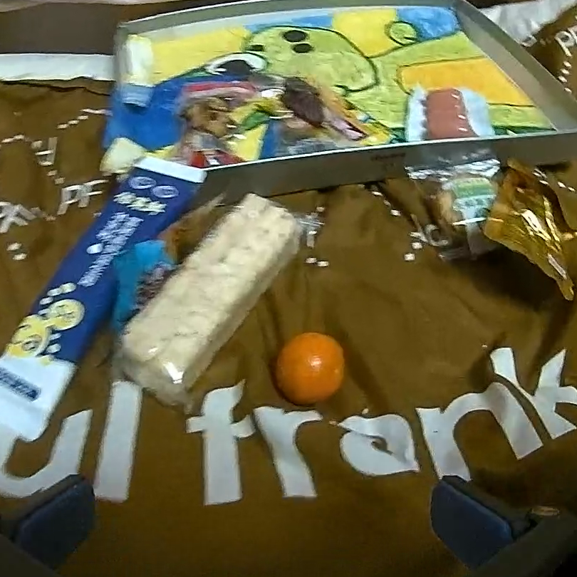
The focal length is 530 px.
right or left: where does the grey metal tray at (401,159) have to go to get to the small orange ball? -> Left.
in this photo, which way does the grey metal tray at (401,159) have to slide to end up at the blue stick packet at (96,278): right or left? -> Left.
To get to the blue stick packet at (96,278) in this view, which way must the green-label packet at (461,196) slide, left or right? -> Left.
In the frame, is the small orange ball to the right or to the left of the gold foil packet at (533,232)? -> Left.
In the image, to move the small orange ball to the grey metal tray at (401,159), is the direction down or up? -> Up.
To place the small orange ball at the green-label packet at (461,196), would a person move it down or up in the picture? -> Up.
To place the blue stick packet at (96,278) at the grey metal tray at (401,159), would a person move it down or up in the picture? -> Up.
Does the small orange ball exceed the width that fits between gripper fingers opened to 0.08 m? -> No.
